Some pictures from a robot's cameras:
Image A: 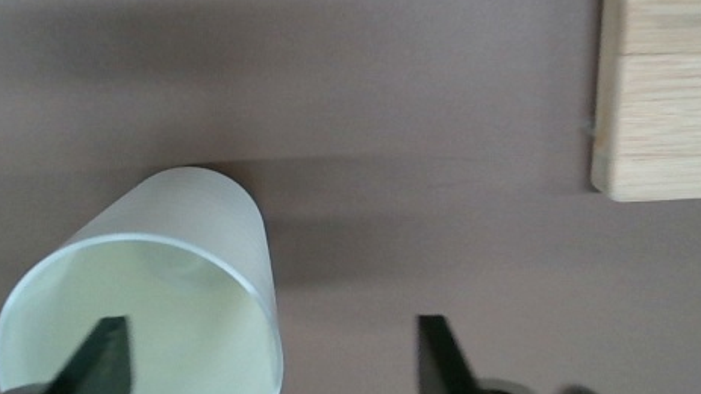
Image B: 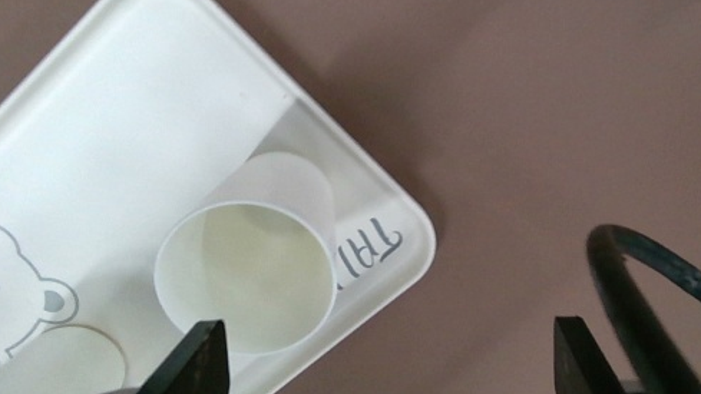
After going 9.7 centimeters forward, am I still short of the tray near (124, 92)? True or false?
True.
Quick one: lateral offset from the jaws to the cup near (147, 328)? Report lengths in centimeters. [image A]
4.5 centimeters left.
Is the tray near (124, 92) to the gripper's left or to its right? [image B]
Left.
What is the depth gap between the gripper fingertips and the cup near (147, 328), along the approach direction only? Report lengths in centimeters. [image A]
3.8 centimeters.
